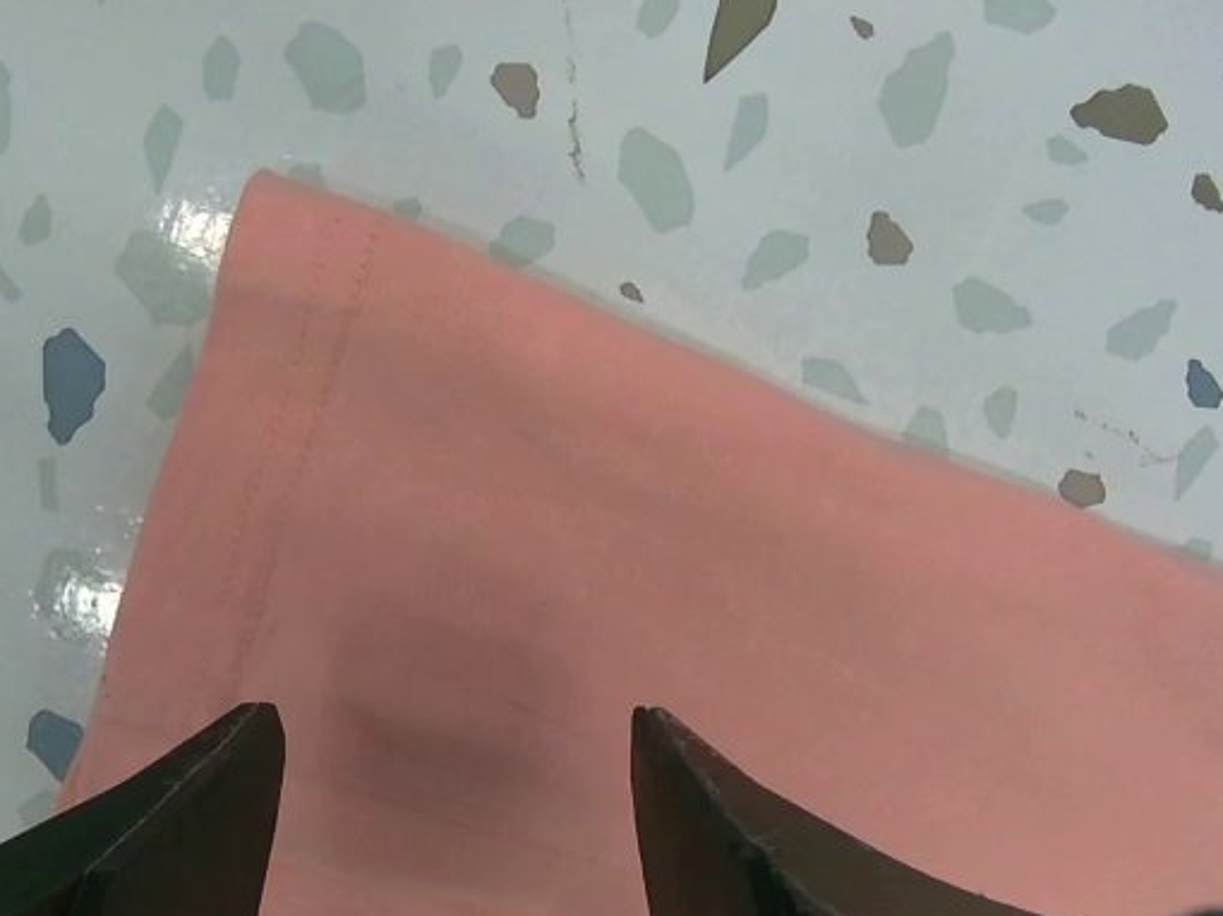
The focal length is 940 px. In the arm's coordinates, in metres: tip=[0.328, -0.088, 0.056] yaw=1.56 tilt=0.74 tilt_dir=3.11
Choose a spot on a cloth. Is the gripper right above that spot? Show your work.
Cloth: pixel (466, 516)
Where the gripper would land: (457, 668)
Gap right in the image ≈ 0.002 m
Gap up in the image ≈ 0.031 m
Image right, in the arm's axes = (cos(yaw), sin(yaw)) = (cos(1.56), sin(1.56)) = (0.011, 1.000)
Image up, in the arm's axes = (-sin(yaw), cos(yaw)) = (-1.000, 0.011)
Move = gap right × image right + gap up × image up = 0.002 × (0.011, 1.000) + 0.031 × (-1.000, 0.011) = (-0.031, 0.002) m
New position = tip + move = (0.328, -0.088) + (-0.031, 0.002) = (0.297, -0.086) m
Distance to move = √((-0.031)² + 0.002²) = 0.031 m
Lined up (within 0.02 m)? 0.031 ≥ 0.02, so no
